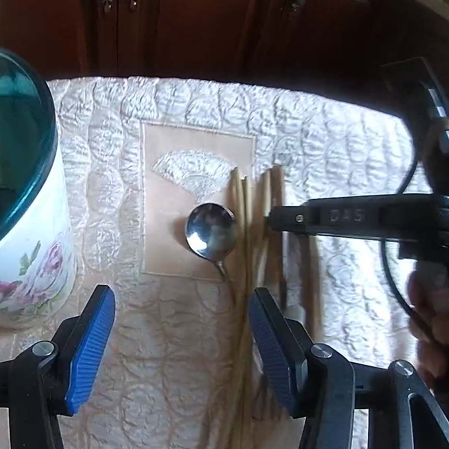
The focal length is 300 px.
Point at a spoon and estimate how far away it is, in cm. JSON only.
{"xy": [209, 229], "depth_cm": 22.5}
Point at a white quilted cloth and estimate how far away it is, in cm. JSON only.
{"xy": [135, 443], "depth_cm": 14.2}
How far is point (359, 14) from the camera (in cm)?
55.0
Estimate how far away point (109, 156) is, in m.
0.239
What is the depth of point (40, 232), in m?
0.117
